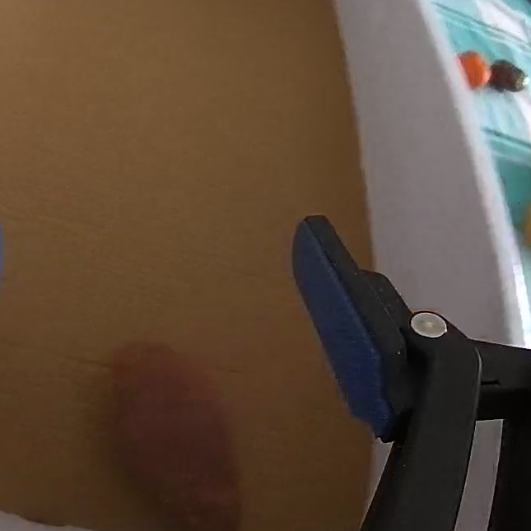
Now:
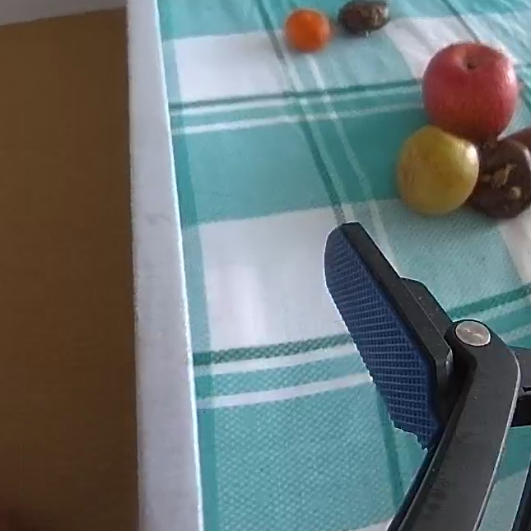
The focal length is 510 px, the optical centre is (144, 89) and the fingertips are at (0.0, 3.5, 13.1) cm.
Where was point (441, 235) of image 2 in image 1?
out of view
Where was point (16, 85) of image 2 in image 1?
[217, 5]
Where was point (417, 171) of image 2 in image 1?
out of view
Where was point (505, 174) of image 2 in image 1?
out of view
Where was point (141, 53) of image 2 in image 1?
[449, 50]
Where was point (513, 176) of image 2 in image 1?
out of view
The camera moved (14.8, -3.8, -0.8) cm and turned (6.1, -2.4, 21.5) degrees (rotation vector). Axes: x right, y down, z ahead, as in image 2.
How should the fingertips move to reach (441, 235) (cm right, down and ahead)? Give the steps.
In image 1: out of view, so can't triangulate
Depth ≈ 24.2 cm
Right of the camera ≈ 16.7 cm
Down from the camera ≈ 8.2 cm
From the fingertips = (right, down, depth) − fingertips = (16.7, 8.2, 24.2) − (0.0, 3.5, 13.1) = (16.7, 4.7, 11.1) cm
Would the fingertips close on that exact spot? no
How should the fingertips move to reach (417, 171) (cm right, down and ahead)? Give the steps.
In image 1: out of view, so can't triangulate
Depth ≈ 23.8 cm
Right of the camera ≈ 14.4 cm
Down from the camera ≈ 4.3 cm
From the fingertips = (right, down, depth) − fingertips = (14.4, 4.3, 23.8) − (0.0, 3.5, 13.1) = (14.4, 0.8, 10.7) cm
Would the fingertips close on that exact spot? no
